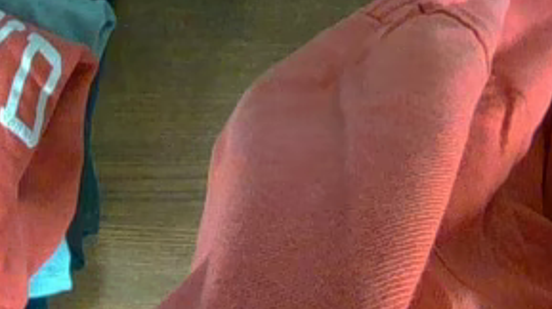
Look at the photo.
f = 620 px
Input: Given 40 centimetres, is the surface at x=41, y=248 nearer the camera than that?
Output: yes
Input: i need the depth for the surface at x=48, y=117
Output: Judging by eye, the surface at x=48, y=117 is 25.1 centimetres from the camera.
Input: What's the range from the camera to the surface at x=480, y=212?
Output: From where the picture was taken, the surface at x=480, y=212 is about 29.5 centimetres away.
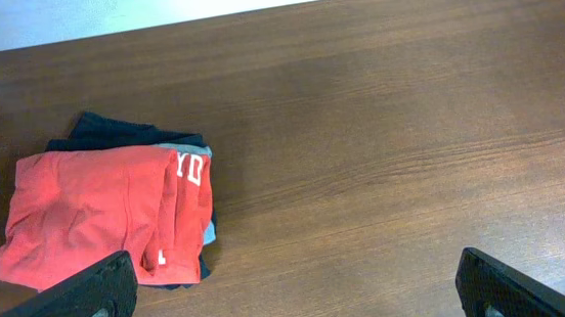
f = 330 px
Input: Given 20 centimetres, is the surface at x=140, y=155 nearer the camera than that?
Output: no
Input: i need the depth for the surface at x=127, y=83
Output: Judging by eye, the surface at x=127, y=83 is 63.7 centimetres from the camera.
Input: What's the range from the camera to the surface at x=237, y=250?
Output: From where the picture was taken, the surface at x=237, y=250 is about 52.3 centimetres away.
